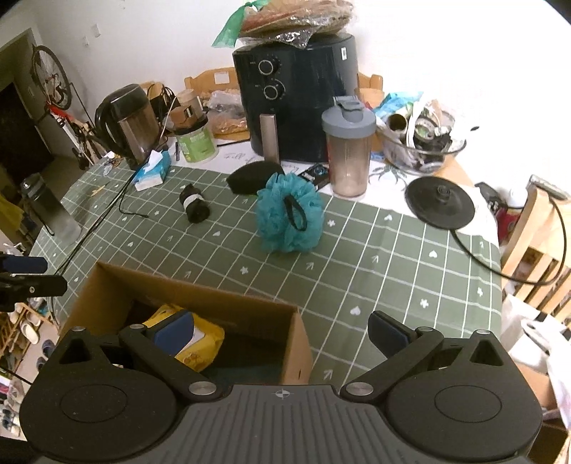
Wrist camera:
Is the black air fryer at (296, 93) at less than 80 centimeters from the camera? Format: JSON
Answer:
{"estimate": true}
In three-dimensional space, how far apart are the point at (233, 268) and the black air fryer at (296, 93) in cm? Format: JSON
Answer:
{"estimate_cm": 33.8}
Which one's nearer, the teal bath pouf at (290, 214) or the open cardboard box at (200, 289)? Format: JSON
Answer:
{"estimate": "open cardboard box"}
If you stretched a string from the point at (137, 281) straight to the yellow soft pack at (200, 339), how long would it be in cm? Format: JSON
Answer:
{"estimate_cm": 11.1}
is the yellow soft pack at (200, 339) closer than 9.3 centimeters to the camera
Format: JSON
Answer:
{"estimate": false}
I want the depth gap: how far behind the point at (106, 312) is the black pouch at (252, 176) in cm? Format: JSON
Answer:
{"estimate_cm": 21.4}
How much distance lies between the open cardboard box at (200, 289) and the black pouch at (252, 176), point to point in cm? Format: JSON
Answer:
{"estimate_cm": 31.8}
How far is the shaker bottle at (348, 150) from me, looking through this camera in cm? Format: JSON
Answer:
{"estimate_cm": 39.7}
